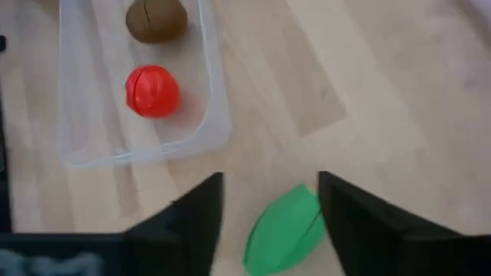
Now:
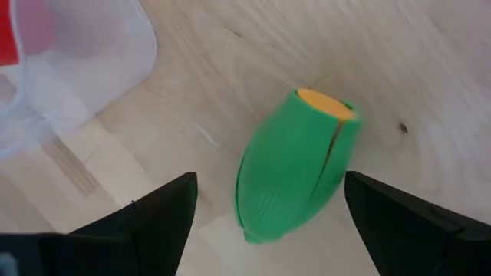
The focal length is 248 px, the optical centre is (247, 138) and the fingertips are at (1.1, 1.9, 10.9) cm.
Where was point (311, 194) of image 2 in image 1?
[299, 242]
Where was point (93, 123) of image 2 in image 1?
[162, 166]
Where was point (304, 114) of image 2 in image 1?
[305, 196]
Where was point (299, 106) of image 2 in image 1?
[303, 193]
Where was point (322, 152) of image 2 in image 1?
[310, 218]
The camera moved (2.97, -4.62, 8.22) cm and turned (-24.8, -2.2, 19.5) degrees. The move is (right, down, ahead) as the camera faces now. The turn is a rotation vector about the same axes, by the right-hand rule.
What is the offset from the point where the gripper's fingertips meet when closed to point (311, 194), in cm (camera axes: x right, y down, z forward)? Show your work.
Match in image 1: (299, 242)
Lens distortion: small
Without the rotation = (299, 242) rotated by (24.8, 2.2, -19.5) degrees = (318, 108)
Disparity in y = 108 - 194 = -86 px
Pixels from centre = 108 - 138 = -30 px
Depth = (focal length * move down - pixels from centre * move ahead) / disparity = (248 * (-4.62) - (-30) * 8.22) / (-86) = (-1145.76 - (-246.6)) / (-86) = -899.16 / (-86) = 10.5 cm
Right of the camera = (x - centre x) * depth / focal length = (311 - 247) * 10.5 / 248 = 2.7 cm
Down from the camera = (y - centre y) * depth / focal length = (194 - 138) * 10.5 / 248 = 2.4 cm
From the fingertips = (right, down, depth) - fingertips = (2.7, 2.4, 10.5) - (1.1, 1.9, 10.9) = (1.6, 0.5, -0.4) cm
Would the fingertips close on that exact spot? yes
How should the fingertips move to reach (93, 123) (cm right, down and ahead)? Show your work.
Match in image 1: (162, 166)
Lens distortion: small
Without the rotation = (162, 166) rotated by (24.8, 2.2, -19.5) degrees = (167, 85)
Disparity in x = 167 - 93 = 74 px
Pixels from centre = 167 - 247 = -80 px
Depth = (focal length * move right - pixels from centre * move ahead) / disparity = (248 * 2.97 - (-80) * 8.22) / 74 = (736.56 - (-657.6)) / 74 = 1394.16 / 74 = 18.8 cm
Right of the camera = (x - centre x) * depth / focal length = (93 - 247) * 18.8 / 248 = -11.7 cm
Down from the camera = (y - centre y) * depth / focal length = (123 - 138) * 18.8 / 248 = -1.1 cm
From the fingertips = (right, down, depth) - fingertips = (-11.7, -1.1, 18.8) - (1.1, 1.9, 10.9) = (-12.8, -3.0, 7.9) cm
Would the fingertips close on that exact spot? no
